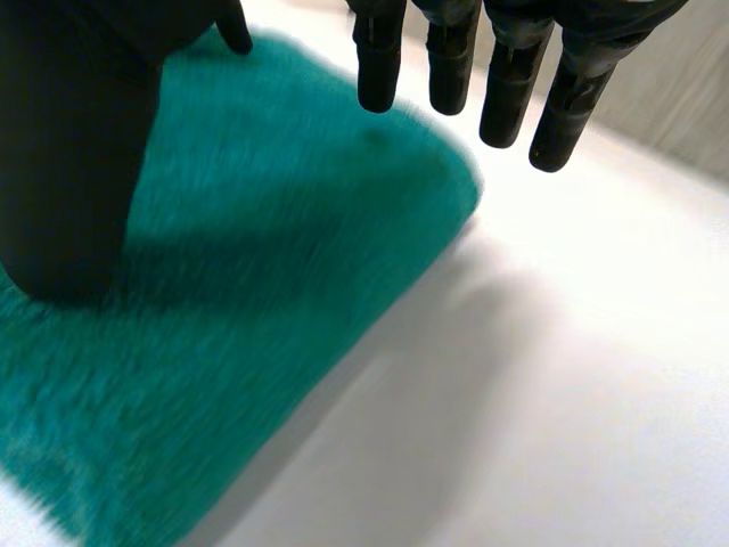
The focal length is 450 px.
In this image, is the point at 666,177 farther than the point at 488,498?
Yes

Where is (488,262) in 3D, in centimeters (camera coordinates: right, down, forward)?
(6.4, -0.4, 22.6)

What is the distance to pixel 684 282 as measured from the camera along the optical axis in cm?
26.6

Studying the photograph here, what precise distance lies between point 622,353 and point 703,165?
1.441 feet

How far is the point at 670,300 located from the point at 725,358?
41mm

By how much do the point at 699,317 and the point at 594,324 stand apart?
0.258ft

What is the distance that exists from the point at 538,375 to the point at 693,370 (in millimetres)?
85

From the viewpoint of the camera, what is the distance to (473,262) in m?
0.223

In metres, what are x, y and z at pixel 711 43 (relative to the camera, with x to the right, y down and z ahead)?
(0.371, -0.239, 0.472)

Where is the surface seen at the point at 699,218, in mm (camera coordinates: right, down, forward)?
(287, -44, 376)

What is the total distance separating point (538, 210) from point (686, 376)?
0.136 m

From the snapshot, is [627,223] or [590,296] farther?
[627,223]

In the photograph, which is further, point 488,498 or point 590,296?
point 590,296

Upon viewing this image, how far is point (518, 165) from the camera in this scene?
1.175 feet

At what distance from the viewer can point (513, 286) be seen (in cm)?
21.5

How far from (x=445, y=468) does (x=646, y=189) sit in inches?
14.81

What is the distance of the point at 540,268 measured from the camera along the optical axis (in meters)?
0.235

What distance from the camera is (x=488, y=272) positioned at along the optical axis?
0.219m

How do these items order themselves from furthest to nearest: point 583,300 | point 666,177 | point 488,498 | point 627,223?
point 666,177
point 627,223
point 583,300
point 488,498

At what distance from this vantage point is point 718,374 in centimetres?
20.1

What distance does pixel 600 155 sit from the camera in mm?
457

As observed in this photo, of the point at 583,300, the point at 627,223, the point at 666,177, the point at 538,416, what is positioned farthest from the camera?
the point at 666,177

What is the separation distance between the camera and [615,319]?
215 mm
